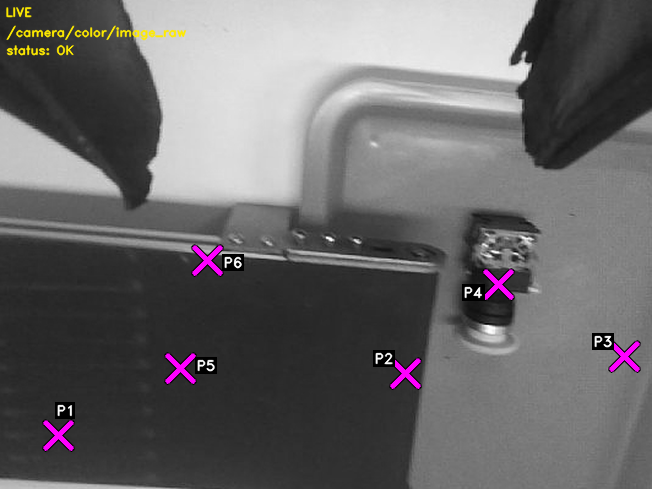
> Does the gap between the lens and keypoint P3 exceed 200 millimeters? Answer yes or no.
Yes.
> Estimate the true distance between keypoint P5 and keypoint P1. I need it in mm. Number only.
83
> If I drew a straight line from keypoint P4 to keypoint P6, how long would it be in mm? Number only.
163
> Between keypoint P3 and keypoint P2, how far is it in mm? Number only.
167
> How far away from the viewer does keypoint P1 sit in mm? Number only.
335
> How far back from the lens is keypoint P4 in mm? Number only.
341
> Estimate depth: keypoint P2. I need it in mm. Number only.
323
